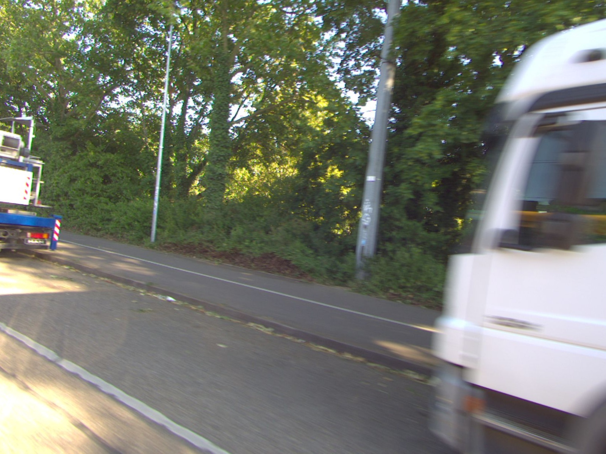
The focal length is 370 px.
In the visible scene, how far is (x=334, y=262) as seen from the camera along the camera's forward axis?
10.7 meters

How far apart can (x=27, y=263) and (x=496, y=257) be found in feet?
34.4

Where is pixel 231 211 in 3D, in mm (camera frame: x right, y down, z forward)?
(-2484, -517, 13236)

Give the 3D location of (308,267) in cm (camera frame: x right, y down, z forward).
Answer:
(15, 104, 997)

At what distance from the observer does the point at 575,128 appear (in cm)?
181

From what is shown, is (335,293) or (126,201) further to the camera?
(126,201)

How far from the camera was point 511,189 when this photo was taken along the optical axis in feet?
7.12

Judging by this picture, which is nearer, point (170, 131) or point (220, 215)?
point (220, 215)

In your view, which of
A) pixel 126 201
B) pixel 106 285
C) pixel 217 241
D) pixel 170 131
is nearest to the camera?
pixel 106 285

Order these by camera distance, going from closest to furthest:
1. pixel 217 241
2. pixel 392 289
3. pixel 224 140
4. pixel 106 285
pixel 106 285, pixel 392 289, pixel 217 241, pixel 224 140

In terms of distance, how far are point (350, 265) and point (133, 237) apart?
29.2ft

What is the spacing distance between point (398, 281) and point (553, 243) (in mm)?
6845

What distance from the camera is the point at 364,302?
8006 mm

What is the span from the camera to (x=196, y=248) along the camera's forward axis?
41.1 feet

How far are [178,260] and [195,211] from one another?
4.02 metres

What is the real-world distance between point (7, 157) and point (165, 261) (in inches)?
167

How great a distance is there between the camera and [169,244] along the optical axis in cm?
1321

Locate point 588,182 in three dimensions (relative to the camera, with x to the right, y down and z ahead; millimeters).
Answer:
(1450, -220, 1823)

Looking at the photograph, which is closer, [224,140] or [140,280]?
[140,280]

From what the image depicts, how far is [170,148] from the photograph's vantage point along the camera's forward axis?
18803 millimetres

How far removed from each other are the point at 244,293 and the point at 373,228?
4000 mm

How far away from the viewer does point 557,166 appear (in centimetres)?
190

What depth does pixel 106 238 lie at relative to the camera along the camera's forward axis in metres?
15.3
